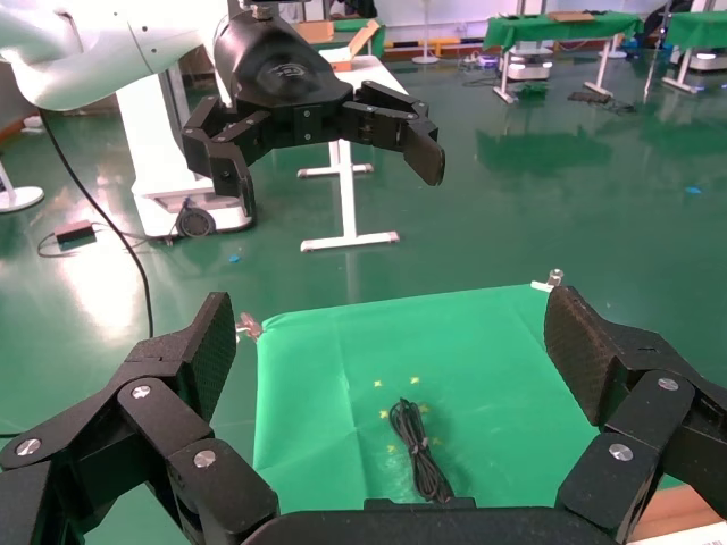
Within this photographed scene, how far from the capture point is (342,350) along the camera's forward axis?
87.7cm

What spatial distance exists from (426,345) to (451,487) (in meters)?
0.283

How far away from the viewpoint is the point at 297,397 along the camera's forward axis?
78.6 centimetres

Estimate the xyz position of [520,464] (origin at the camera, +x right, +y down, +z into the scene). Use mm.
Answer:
(210, 258, 659)

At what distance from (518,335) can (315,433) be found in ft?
1.334

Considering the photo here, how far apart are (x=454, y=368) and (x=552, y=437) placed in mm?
187

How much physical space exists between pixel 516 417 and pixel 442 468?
0.472ft

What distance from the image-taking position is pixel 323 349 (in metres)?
0.884

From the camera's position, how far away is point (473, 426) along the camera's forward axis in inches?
28.18

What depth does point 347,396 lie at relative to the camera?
0.780 metres

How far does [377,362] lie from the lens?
2.772 feet

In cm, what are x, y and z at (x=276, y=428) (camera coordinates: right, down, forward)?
(-13.0, 23.4, 73.7)

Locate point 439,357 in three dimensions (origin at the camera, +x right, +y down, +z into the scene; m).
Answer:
(0.129, 0.145, 0.848)

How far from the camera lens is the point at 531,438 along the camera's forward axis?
694 millimetres

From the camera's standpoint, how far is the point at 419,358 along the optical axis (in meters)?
0.851

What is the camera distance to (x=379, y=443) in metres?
0.702

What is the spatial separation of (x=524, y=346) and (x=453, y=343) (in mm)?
121

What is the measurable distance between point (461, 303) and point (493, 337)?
118 millimetres
